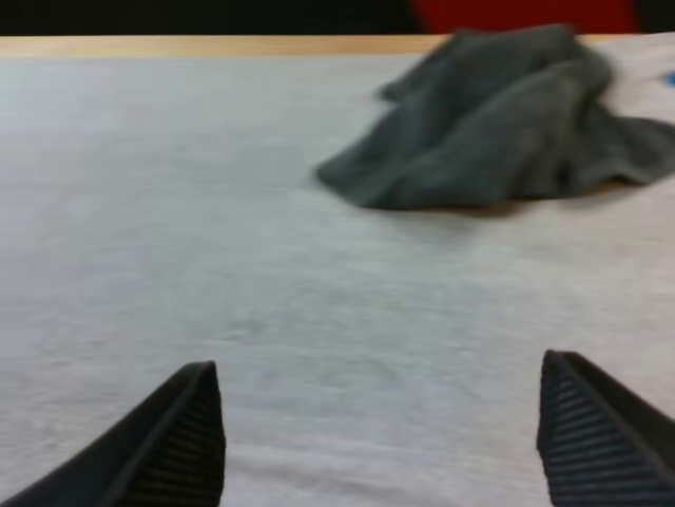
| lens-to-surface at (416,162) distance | 52 cm |
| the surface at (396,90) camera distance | 61 cm |
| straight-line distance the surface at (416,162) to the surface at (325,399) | 21 cm |
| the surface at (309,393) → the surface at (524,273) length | 18 cm |
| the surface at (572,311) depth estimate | 45 cm |
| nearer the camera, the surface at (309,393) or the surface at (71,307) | The surface at (309,393) |
